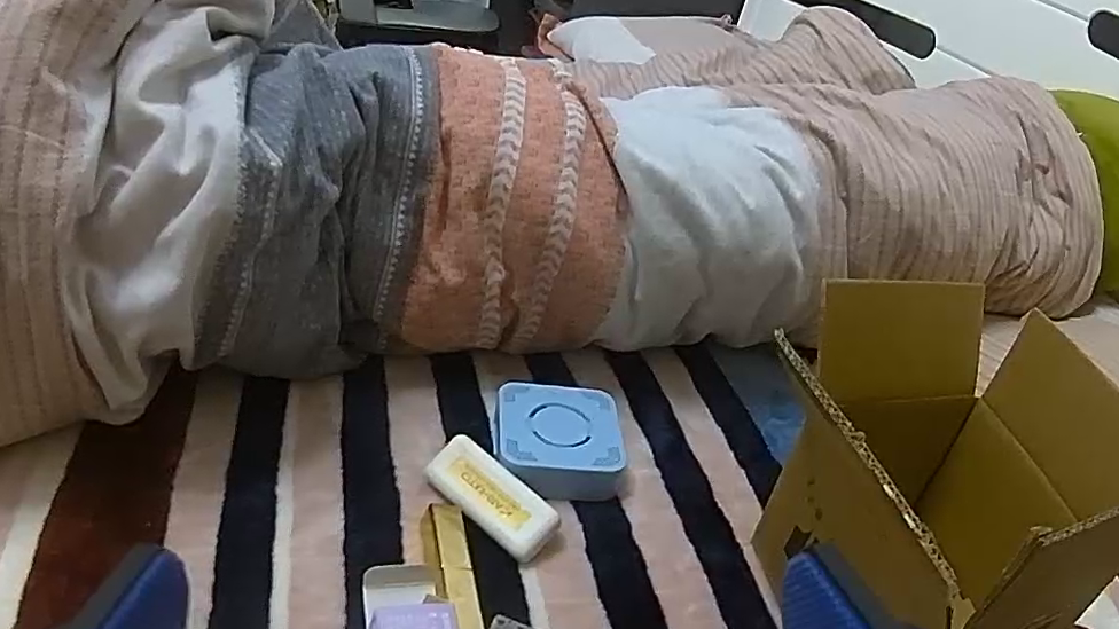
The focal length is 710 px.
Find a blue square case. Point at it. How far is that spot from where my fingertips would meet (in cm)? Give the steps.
Where the fingertips would meet: pixel (484, 527), depth: about 13.1 cm
Blue square case: pixel (558, 441), depth: about 44.1 cm
Ahead = object depth - fingertip depth = 44.1 - 13.1 = 31.0 cm
Right of the fingertips: about 4.7 cm
Down from the fingertips: about 2.7 cm
Distance = sqrt(ahead^2 + right^2 + down^2) = sqrt(31.0^2 + 4.7^2 + 2.7^2) = 31.5 cm
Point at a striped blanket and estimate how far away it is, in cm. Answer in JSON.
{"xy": [260, 602], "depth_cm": 34.1}
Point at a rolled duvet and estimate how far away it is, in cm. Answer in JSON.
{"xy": [260, 143], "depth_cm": 36.0}
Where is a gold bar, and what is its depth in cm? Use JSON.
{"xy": [452, 561], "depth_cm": 36.7}
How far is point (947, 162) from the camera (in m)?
0.477
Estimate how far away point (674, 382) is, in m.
0.551
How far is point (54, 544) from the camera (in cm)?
33.9
